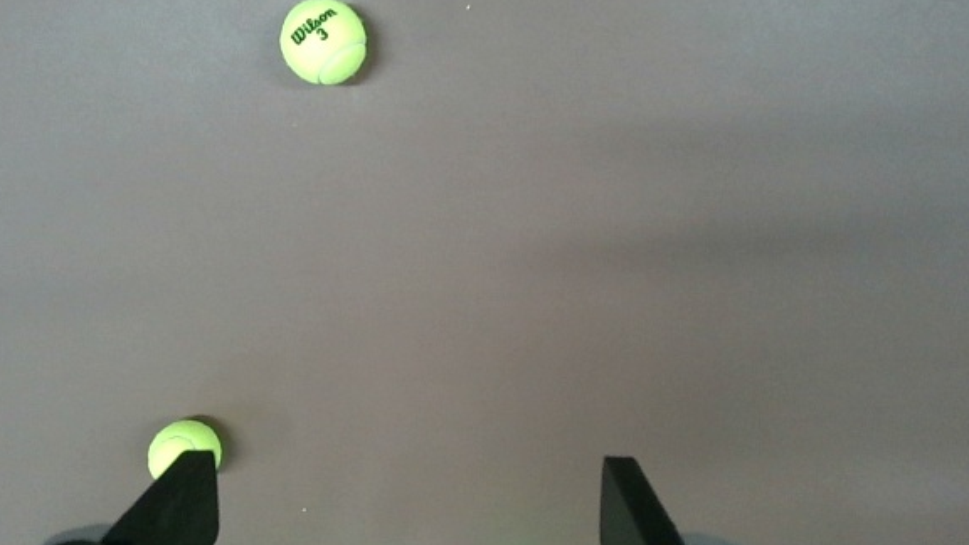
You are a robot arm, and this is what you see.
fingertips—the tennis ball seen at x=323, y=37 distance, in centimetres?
41.8 cm
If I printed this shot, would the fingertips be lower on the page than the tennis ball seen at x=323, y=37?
yes
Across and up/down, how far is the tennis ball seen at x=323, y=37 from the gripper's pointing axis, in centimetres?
left by 8.9 cm; up by 19.3 cm
